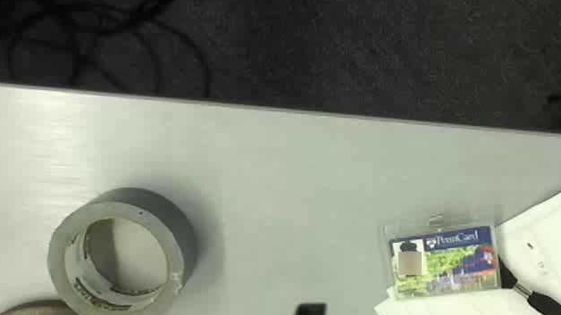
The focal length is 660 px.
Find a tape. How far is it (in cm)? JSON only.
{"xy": [112, 305], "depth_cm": 52.3}
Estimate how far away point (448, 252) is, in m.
0.548
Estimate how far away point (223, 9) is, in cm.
123.1
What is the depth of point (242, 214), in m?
0.545
